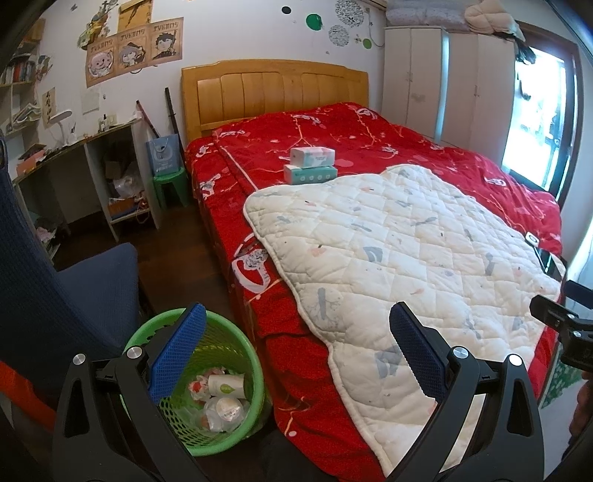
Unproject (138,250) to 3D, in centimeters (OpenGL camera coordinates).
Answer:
(-101.8, -7.2, -119.9)

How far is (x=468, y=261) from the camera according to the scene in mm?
383

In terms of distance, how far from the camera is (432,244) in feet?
1.45

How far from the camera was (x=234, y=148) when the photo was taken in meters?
1.03

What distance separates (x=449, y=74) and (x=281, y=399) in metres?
2.51

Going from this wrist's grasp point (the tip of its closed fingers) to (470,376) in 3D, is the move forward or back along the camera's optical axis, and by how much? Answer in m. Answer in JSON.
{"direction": "back", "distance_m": 0.084}

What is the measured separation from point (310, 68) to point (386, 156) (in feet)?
4.16

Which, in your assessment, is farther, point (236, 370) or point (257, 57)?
point (257, 57)

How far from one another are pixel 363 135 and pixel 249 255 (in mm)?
1344

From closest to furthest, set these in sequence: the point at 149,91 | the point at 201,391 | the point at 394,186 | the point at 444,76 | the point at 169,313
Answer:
the point at 169,313 → the point at 201,391 → the point at 394,186 → the point at 149,91 → the point at 444,76

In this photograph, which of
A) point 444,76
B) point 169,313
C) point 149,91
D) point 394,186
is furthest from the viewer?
point 444,76

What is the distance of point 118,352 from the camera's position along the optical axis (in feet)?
0.94

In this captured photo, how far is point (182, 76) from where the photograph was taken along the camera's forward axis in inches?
46.96

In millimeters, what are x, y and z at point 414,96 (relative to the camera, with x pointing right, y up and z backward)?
(1170, 1441, -1749)

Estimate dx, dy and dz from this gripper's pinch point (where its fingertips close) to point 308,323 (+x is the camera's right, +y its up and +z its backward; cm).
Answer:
(1.6, -8.8, -18.9)

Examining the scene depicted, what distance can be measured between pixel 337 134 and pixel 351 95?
0.86m

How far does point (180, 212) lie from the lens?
1558 mm

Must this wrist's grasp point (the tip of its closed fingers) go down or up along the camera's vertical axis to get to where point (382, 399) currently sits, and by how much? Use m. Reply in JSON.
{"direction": "down", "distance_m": 0.159}

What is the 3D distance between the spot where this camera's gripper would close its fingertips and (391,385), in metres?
0.20

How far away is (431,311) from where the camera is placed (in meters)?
0.28

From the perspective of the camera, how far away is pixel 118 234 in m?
1.27

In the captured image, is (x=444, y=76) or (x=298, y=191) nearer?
(x=298, y=191)

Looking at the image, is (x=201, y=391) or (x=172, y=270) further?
(x=172, y=270)

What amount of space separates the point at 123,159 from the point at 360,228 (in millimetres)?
1634

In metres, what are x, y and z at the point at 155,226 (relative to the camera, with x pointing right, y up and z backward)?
(-1.017, 0.094, -1.401)

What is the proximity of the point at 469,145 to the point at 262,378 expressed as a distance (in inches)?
89.19

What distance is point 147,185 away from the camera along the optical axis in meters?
1.27
